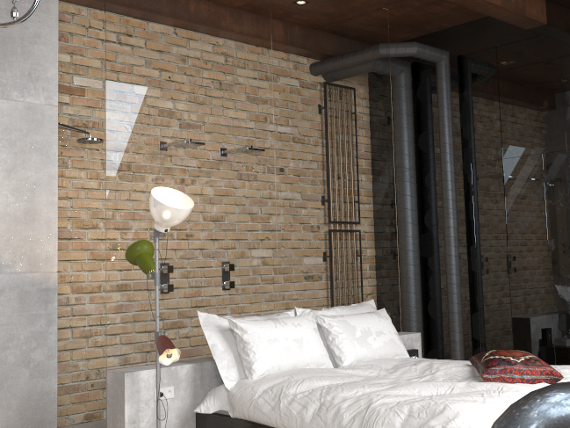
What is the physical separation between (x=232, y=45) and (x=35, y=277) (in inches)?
83.1

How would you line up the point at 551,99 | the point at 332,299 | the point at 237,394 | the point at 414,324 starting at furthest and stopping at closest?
the point at 414,324 → the point at 551,99 → the point at 332,299 → the point at 237,394

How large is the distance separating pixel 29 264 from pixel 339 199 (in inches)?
95.5

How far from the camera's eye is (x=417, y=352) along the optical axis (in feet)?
21.0

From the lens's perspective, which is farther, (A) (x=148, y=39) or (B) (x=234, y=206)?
(B) (x=234, y=206)

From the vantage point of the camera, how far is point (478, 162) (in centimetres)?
722

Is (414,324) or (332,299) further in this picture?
(414,324)

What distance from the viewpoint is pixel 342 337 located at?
541 centimetres

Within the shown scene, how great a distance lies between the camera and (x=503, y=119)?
703 cm

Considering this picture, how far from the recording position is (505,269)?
698 centimetres

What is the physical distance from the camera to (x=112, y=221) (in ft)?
16.2

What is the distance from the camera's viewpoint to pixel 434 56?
715 cm

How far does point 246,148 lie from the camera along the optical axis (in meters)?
5.69

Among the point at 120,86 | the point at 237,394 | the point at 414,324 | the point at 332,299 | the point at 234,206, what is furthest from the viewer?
the point at 414,324

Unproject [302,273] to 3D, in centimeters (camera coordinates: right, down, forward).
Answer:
(14, 46, 599)

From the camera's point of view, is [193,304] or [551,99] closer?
[193,304]

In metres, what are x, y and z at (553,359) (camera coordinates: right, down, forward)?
(2.31, 1.25, 6.62)

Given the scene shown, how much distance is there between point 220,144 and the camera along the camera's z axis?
5538 mm

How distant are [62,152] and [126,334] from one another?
5.46 ft

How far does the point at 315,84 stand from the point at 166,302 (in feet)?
7.19

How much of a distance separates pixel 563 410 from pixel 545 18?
20.5 ft

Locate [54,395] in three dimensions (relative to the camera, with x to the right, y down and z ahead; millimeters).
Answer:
(-1516, 1193, 5267)

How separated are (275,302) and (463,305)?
7.69 feet
